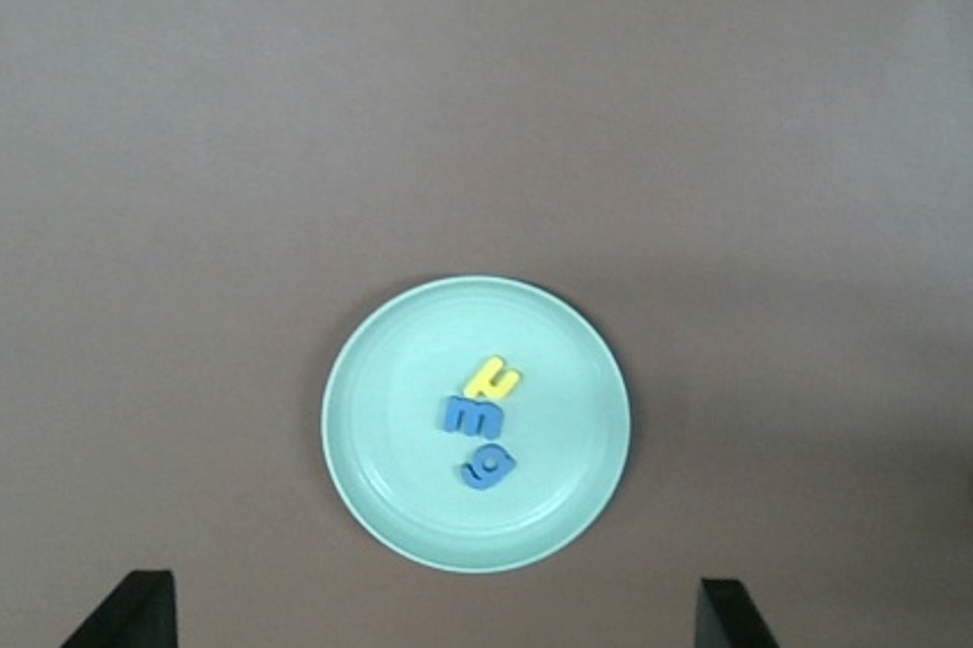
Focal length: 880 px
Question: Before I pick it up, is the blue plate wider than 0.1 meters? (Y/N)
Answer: Y

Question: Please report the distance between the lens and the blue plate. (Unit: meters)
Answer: ~0.599 meters

